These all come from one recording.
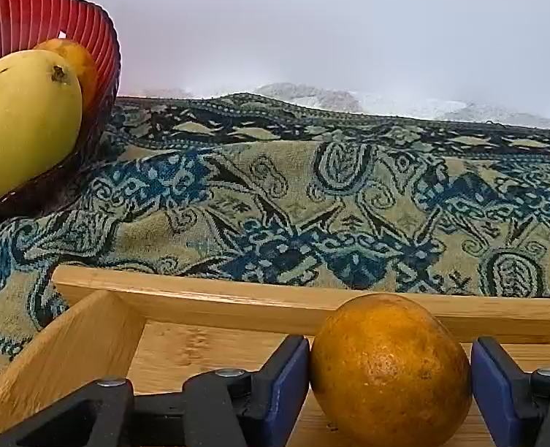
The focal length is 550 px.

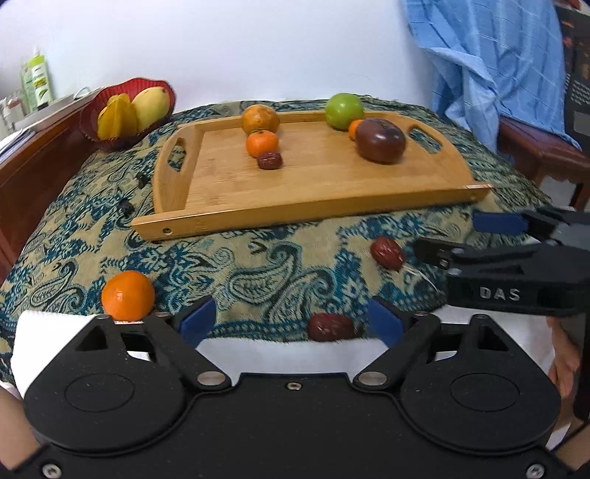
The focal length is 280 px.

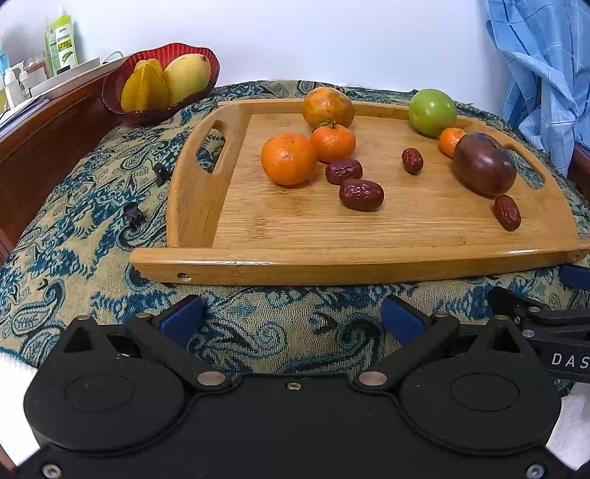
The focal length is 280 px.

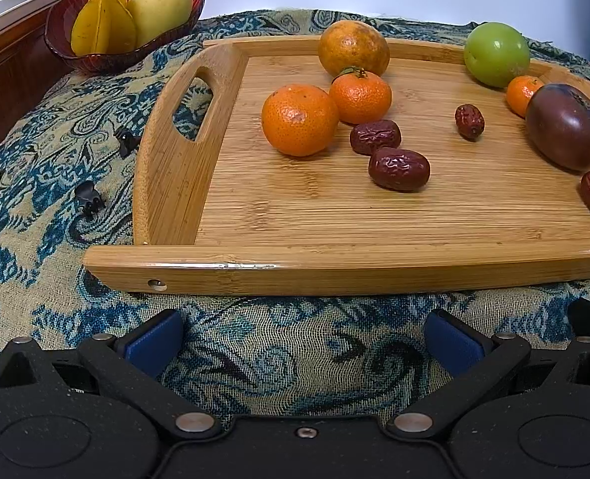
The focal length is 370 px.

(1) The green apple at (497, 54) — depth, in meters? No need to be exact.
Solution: 0.24 metres
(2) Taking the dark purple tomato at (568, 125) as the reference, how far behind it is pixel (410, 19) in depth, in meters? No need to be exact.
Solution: 0.38 metres
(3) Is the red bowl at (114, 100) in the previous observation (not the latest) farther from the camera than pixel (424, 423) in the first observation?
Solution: Yes
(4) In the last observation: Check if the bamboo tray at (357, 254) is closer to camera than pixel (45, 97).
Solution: Yes
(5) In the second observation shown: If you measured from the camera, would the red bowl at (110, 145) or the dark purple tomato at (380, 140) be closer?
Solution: The dark purple tomato
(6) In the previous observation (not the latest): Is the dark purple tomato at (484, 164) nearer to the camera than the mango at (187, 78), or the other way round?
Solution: The dark purple tomato
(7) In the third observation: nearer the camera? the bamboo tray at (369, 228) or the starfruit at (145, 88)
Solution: The bamboo tray
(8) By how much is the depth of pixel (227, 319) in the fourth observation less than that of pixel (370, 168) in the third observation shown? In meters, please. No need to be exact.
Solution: 0.08 metres
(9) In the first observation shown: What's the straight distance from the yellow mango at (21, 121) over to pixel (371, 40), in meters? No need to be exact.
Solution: 0.32 metres
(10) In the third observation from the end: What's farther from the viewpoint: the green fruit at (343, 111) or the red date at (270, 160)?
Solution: The green fruit
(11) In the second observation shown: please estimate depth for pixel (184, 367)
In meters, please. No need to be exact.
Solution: 0.06 metres
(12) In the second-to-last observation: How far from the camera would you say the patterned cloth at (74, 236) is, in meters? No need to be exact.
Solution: 0.19 metres
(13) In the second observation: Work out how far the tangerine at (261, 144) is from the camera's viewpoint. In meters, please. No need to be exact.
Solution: 0.31 metres
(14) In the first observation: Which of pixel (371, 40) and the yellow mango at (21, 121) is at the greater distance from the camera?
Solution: Pixel (371, 40)
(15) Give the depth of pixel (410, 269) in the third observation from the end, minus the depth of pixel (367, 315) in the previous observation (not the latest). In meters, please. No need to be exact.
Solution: 0.07 metres
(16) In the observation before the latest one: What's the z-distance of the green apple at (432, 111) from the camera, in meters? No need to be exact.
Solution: 0.26 metres
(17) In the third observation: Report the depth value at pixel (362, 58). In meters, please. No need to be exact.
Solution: 0.54 metres
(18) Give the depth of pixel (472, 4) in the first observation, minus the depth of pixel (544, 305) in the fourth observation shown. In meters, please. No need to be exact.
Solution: 0.30 metres
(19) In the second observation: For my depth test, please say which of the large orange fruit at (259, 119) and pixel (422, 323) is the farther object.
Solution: The large orange fruit at (259, 119)
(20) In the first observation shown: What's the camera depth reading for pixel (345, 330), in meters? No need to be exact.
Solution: 0.15 metres
